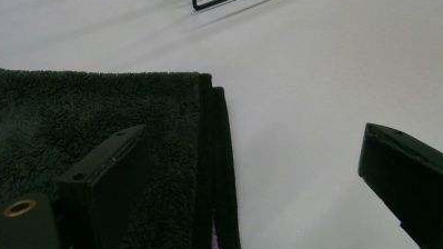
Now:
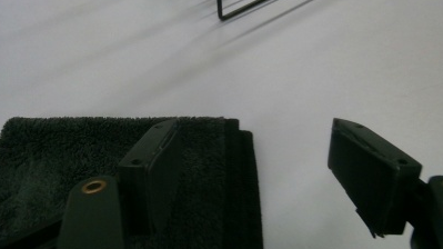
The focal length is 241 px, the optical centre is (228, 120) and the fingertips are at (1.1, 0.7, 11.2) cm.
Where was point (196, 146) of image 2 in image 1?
[173, 94]
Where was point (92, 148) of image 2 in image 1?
[74, 97]
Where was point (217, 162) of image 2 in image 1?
[192, 107]
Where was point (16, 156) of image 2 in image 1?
out of view
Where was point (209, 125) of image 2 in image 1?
[185, 76]
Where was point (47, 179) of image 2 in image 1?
[27, 120]
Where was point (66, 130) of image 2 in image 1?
[48, 79]
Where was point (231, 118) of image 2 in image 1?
[204, 73]
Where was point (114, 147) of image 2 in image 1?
[96, 97]
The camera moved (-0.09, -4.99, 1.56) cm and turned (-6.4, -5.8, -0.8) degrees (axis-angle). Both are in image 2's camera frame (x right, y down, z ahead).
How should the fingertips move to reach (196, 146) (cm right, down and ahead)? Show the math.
Same point in image 1: (173, 94)
Lens distortion: small
Without the rotation = (173, 94) rotated by (6.4, 5.8, 0.8) degrees = (198, 66)
Disparity in y = 66 − 146 = -80 px
Pixels from centre = 66 − 120 = -54 px
Depth = (focal length × move down − pixels from centre × move ahead) / disparity = (241 × (-4.99) − (-54) × 1.56) / (-80) = (-1202.59 − (-84.24)) / (-80) = -1118.35 / (-80) = 14.0 cm
Right of the camera = (x − centre x) × depth / focal length = (196 − 228) × 14.0 / 241 = -1.9 cm
Down from the camera = (y − centre y) × depth / focal length = (146 − 120) × 14.0 / 241 = 1.5 cm
Offset = (right, down, depth) − fingertips = (-1.9, 1.5, 14.0) − (1.1, 0.7, 11.2) = (-3.0, 0.8, 2.8) cm
Between the fingers? no
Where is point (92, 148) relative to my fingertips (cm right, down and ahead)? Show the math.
Same point in image 1: (74, 97)
Lens distortion: small
Without the rotation = (74, 97) rotated by (6.4, 5.8, 0.8) degrees = (105, 70)
Disparity in y = 70 − 148 = -78 px
Pixels from centre = 70 − 120 = -50 px
Depth = (focal length × move down − pixels from centre × move ahead) / disparity = (241 × (-4.99) − (-50) × 1.56) / (-78) = (-1202.59 − (-78)) / (-78) = -1124.59 / (-78) = 14.4 cm
Right of the camera = (x − centre x) × depth / focal length = (92 − 228) × 14.4 / 241 = -8.1 cm
Down from the camera = (y − centre y) × depth / focal length = (148 − 120) × 14.4 / 241 = 1.7 cm
Offset = (right, down, depth) − fingertips = (-8.1, 1.7, 14.4) − (1.1, 0.7, 11.2) = (-9.2, 1.0, 3.2) cm
Between the fingers? no
